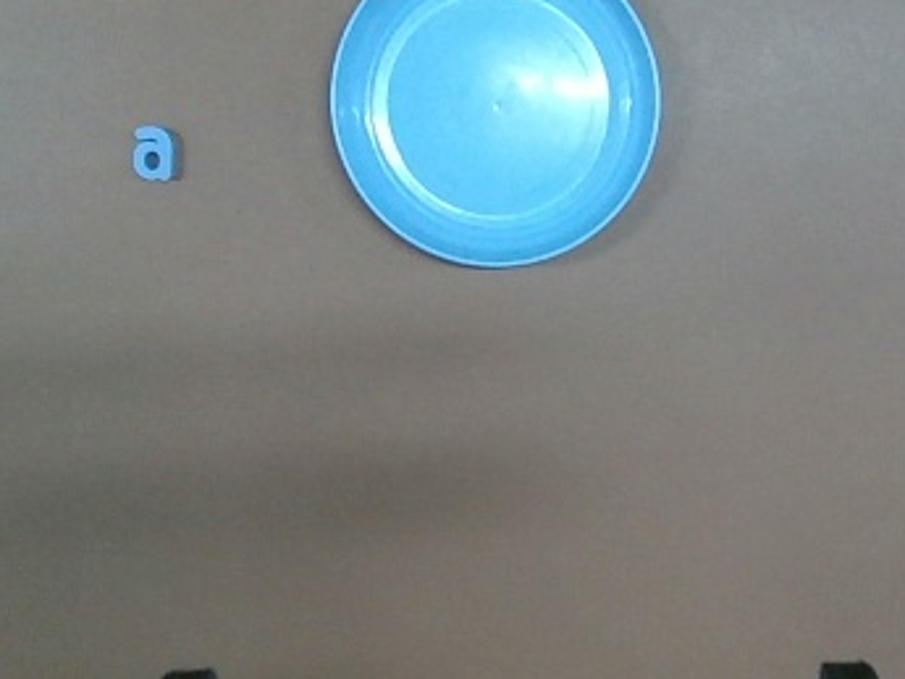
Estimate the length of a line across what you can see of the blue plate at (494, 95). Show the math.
True size ≈ 19.7 cm
Opposite edges: (331, 100), (659, 100)
Size in the image = 659 − 331 = 328 px
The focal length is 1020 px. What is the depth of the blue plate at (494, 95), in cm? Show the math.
Depth = focal length × true size / size in the image = 1020 × 19.7 / 328 = 61.3 cm
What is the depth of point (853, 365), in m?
0.660
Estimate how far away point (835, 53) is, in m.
0.633
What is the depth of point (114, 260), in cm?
64.1
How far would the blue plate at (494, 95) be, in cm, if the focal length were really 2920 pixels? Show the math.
Depth = focal length × true size / size in the image = 2920 × 19.7 / 328 = 175.4 cm
